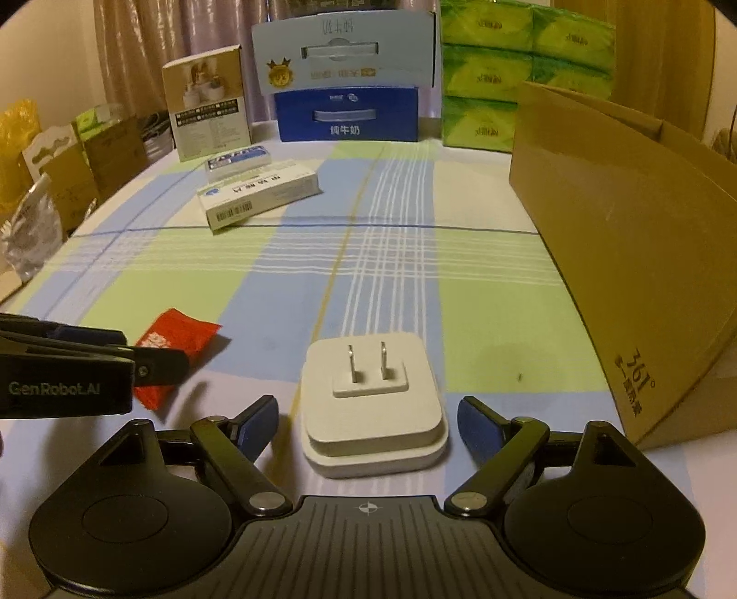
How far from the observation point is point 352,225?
0.976 ft

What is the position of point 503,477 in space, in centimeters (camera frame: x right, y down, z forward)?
(2.9, 3.4, 6.5)

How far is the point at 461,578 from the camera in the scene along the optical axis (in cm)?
3.8

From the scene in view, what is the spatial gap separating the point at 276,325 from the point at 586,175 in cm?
22.6

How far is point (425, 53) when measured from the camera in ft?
1.218

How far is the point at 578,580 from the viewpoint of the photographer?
3.3 centimetres

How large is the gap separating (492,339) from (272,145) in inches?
18.78

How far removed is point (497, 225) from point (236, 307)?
0.234 meters

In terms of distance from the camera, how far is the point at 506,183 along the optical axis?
363mm

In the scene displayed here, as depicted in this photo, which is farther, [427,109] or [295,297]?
[427,109]

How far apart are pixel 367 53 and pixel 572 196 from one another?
1.217ft

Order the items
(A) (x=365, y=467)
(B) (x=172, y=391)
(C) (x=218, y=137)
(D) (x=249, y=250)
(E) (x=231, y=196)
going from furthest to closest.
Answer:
(C) (x=218, y=137)
(E) (x=231, y=196)
(D) (x=249, y=250)
(B) (x=172, y=391)
(A) (x=365, y=467)

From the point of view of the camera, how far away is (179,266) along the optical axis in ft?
0.880

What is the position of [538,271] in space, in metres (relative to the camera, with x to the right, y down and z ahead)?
(0.133, -0.037, 0.244)

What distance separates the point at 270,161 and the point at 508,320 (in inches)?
13.49

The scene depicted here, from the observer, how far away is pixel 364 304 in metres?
0.224

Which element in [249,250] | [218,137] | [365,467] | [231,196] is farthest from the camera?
[218,137]

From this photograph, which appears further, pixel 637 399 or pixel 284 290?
pixel 284 290

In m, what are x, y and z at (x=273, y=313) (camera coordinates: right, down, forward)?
(-0.061, -0.004, 0.221)

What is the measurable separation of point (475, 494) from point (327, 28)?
1.790ft

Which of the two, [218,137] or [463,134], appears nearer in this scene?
[463,134]

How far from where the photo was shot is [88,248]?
31.5 cm

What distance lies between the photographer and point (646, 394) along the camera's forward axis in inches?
4.91
